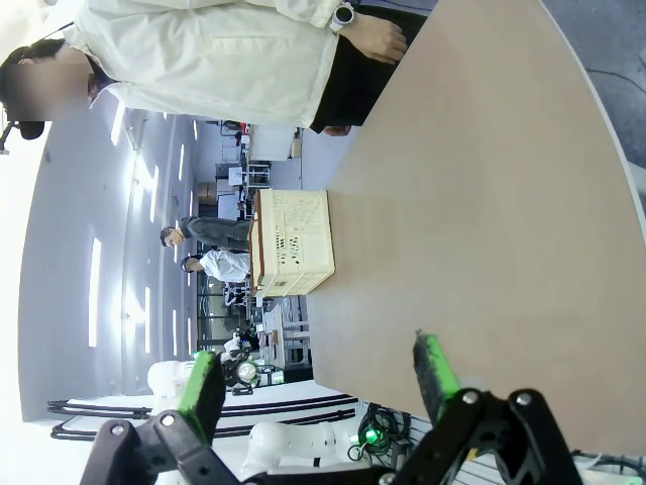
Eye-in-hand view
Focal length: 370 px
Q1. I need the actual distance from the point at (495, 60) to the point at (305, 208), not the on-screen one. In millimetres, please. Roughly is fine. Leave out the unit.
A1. 733

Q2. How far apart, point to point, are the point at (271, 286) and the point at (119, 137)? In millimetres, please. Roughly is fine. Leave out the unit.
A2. 3643

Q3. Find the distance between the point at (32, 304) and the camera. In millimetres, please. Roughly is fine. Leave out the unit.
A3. 1871

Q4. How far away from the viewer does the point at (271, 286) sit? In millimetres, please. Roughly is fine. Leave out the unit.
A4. 1088

